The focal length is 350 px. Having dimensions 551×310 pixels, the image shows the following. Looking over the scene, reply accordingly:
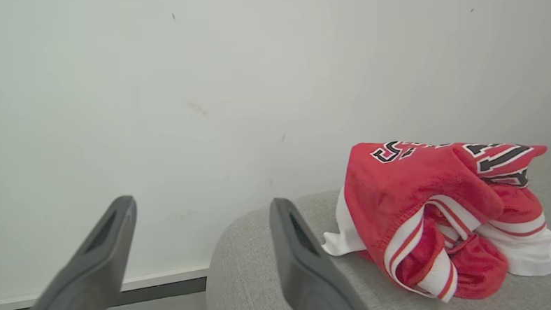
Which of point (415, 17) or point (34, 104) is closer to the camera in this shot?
point (34, 104)

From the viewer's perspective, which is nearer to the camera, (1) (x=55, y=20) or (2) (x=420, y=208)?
(2) (x=420, y=208)

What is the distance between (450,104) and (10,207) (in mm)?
909

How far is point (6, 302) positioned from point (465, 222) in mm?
858

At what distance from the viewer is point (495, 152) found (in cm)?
27.2

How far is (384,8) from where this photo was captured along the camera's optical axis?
66.4cm

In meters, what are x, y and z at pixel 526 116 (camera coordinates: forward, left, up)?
(0.833, -0.529, 0.079)

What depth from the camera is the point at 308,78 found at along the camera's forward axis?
26.35 inches

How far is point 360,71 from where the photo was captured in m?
0.694

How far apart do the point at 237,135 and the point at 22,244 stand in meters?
0.500

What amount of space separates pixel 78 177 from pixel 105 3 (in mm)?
315

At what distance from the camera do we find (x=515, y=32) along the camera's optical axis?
752 mm

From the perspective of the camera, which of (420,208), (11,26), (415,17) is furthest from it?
(415,17)

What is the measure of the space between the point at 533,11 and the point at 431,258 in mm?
700

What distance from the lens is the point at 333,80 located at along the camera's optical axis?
0.684 meters

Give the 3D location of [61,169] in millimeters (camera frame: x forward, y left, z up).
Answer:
(585, 405, -25)

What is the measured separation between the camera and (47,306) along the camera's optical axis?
2.32 inches

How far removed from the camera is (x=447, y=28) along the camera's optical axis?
0.712m

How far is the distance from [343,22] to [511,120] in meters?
0.447

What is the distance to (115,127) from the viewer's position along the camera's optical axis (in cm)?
59.2

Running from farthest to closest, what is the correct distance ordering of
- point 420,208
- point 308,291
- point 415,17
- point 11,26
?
1. point 415,17
2. point 11,26
3. point 420,208
4. point 308,291

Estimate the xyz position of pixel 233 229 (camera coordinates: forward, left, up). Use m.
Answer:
(0.448, 0.057, -0.100)

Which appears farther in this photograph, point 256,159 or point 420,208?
point 256,159
